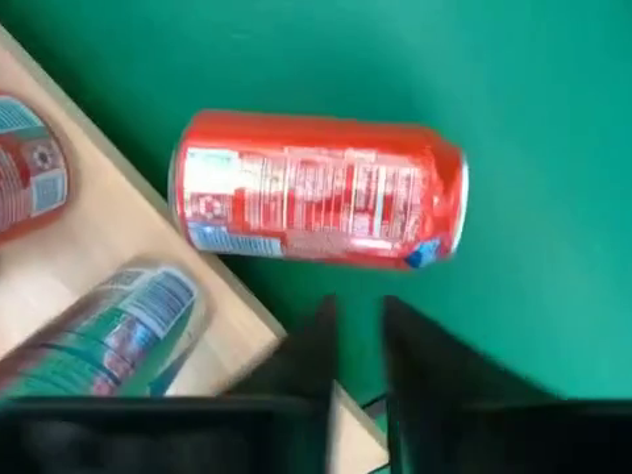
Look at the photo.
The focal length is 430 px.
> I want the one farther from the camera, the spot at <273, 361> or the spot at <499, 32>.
the spot at <499, 32>
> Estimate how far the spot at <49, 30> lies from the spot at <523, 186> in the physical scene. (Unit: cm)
26 cm
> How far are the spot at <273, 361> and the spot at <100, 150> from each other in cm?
16 cm
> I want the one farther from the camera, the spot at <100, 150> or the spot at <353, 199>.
the spot at <100, 150>
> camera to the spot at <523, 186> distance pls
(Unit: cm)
22 cm
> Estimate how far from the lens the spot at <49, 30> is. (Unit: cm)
22 cm
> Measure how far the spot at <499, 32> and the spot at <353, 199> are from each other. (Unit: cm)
12 cm
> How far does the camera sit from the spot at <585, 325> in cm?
24 cm
